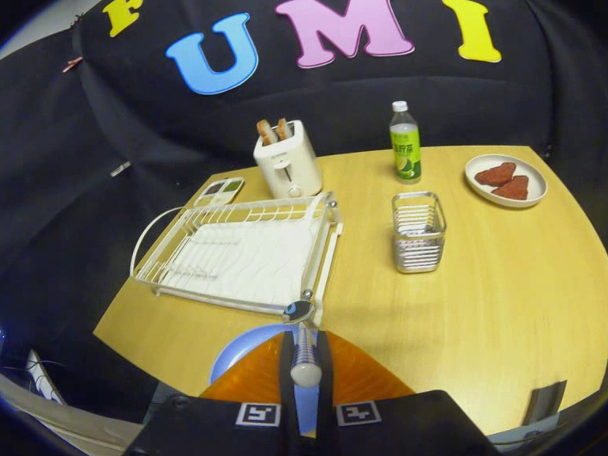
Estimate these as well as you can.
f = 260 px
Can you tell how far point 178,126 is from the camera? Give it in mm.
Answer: 838 millimetres or so.
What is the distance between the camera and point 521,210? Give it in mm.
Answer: Around 375 millimetres.
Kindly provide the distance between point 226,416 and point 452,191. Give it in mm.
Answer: Around 576 millimetres.
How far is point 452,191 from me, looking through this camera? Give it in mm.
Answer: Close to 490 millimetres.
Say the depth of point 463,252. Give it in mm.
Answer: Its depth is about 363 millimetres.
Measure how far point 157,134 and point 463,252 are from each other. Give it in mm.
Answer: About 1104 millimetres, straight-line.
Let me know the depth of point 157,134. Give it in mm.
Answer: The depth is 871 millimetres.
